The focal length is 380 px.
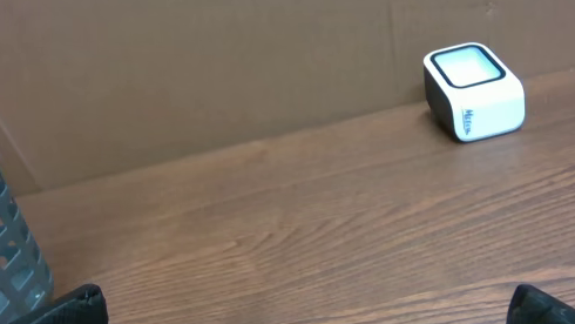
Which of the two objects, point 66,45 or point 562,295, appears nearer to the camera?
point 562,295

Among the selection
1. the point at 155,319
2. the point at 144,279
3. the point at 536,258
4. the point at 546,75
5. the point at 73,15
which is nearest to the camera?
the point at 536,258

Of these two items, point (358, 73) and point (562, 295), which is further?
point (358, 73)

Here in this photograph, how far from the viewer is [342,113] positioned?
622 millimetres

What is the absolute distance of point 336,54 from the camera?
1.901ft

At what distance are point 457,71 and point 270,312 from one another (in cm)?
37.4

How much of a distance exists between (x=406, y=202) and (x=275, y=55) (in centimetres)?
30.9

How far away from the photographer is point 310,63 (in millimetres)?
585

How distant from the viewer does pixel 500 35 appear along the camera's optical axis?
0.57 m

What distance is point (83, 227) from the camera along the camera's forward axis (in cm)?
50.8

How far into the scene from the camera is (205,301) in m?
0.34

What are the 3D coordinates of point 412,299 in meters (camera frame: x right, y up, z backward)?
(0.097, -0.107, -0.288)

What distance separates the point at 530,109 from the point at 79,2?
0.64 m

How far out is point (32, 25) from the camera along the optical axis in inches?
21.93

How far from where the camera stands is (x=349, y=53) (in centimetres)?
58.0

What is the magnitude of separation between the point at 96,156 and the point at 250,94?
284 millimetres

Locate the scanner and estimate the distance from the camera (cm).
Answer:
(474, 93), 44.7 cm

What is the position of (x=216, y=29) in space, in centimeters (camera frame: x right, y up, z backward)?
(-10.3, 19.2, -56.2)
